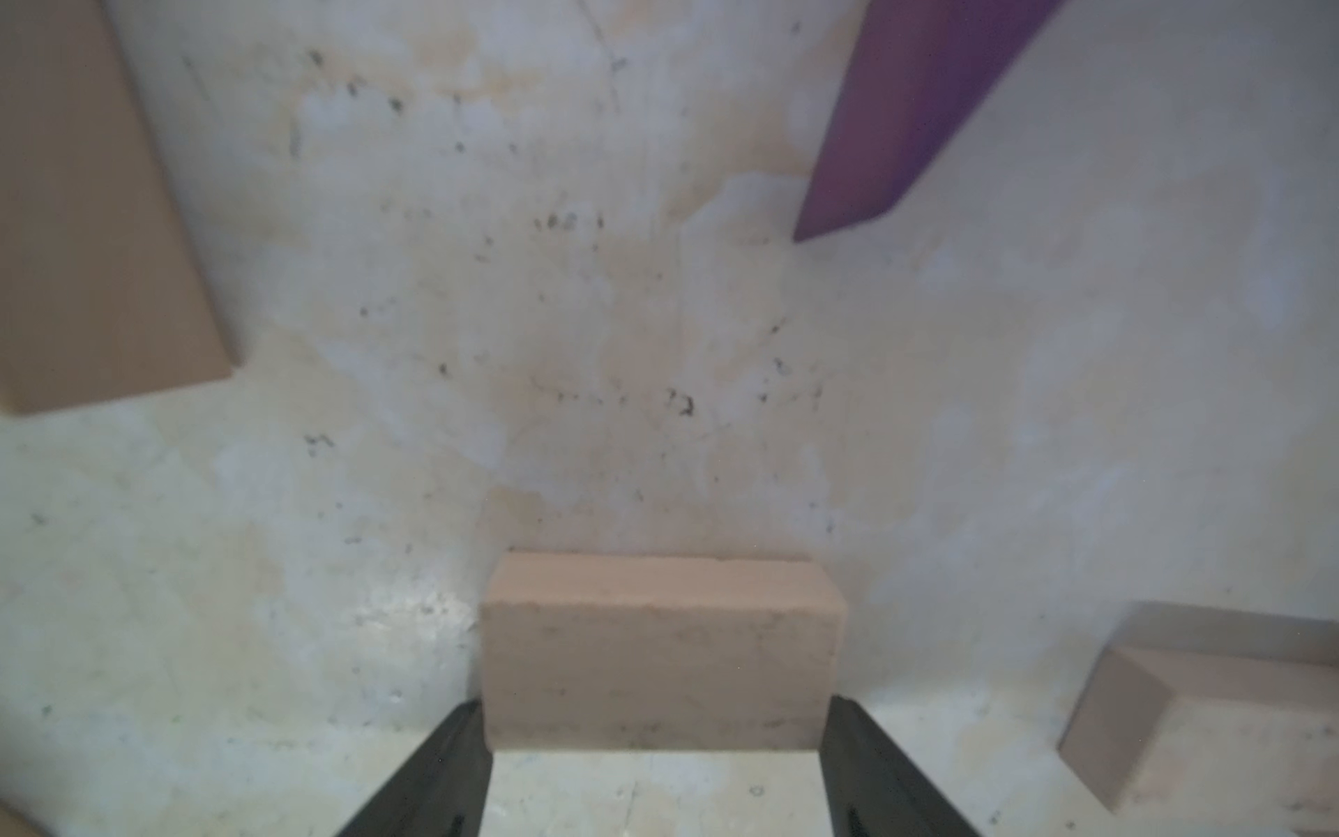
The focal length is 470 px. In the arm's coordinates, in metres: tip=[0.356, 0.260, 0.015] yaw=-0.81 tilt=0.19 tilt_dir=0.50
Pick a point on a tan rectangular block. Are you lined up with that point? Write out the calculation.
Tan rectangular block: at (634, 652)
Going straight down, the gripper lands at: (664, 699)
Offset right in the image ≈ -0.006 m
Offset up in the image ≈ 0.025 m
Image right, in the arm's axes = (cos(yaw), sin(yaw)) = (cos(-0.81), sin(-0.81)) = (0.689, -0.724)
Image up, in the arm's axes = (-sin(yaw), cos(yaw)) = (0.724, 0.689)
Move = offset right · image right + offset up · image up = -0.006 · (0.689, -0.724) + 0.025 · (0.724, 0.689) = (0.014, 0.022) m
New position = tip + move = (0.356, 0.260) + (0.014, 0.022) = (0.370, 0.282) m
Length of the move = √(0.014² + 0.022²) = 0.026 m
Lined up (within 0.02 m)? 0.026 ≥ 0.02, so no
